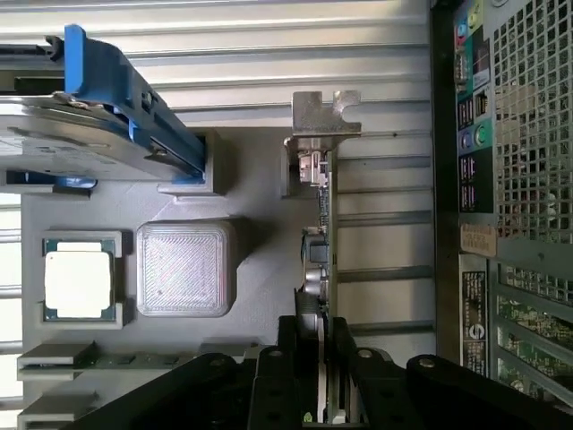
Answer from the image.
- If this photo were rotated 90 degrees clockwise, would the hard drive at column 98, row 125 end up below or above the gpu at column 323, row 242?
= above
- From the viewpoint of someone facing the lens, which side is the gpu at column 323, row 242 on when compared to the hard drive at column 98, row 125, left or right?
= left
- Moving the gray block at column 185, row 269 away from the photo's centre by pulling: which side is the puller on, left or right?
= left
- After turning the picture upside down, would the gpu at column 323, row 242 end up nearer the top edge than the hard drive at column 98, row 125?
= yes
